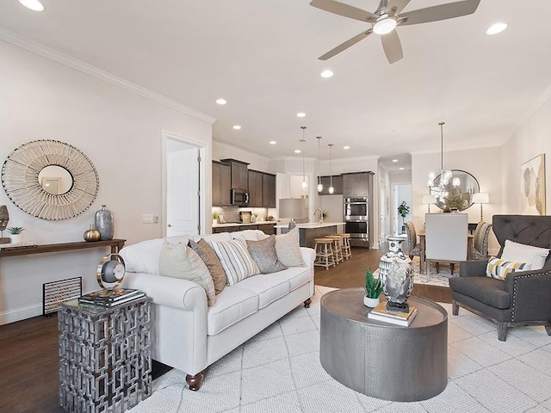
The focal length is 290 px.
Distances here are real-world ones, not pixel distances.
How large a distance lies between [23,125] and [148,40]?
5.06ft

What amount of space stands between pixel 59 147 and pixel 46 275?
142 centimetres

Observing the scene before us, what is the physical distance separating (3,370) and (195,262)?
154cm

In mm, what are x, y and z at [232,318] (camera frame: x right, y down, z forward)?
(-310, 802, 2064)

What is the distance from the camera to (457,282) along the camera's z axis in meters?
3.05

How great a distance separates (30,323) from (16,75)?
98.5 inches

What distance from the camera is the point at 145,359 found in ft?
5.88

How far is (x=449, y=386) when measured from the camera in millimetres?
1854

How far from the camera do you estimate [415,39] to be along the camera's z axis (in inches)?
113

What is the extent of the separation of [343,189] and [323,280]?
4804 mm

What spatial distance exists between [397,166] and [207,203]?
818cm

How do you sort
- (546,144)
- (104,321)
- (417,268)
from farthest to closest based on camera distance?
1. (417,268)
2. (546,144)
3. (104,321)

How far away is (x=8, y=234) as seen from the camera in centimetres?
285

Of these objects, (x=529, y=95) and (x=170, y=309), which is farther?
(x=529, y=95)

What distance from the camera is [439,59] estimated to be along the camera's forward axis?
3.25 meters

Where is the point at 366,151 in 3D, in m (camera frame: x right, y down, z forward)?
(2.58, -1.55, 8.21)

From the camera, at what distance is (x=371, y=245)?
8805 millimetres

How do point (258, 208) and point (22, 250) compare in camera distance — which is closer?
point (22, 250)

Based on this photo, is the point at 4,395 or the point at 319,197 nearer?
the point at 4,395

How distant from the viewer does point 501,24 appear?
2.63 meters

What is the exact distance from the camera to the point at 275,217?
8398mm

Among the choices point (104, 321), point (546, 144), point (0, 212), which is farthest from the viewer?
point (546, 144)

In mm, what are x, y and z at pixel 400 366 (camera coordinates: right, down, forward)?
(742, 951, 1713)
